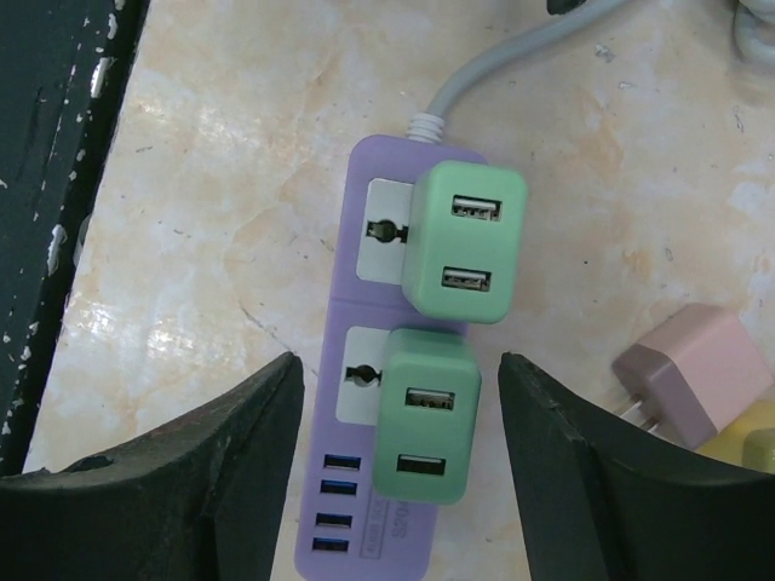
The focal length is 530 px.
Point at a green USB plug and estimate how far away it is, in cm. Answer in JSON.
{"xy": [430, 369], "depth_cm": 13.3}
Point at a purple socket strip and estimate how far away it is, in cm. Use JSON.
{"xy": [362, 544], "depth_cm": 18.4}
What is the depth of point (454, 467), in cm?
13.6
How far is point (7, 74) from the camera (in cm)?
17.9
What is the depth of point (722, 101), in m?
0.212
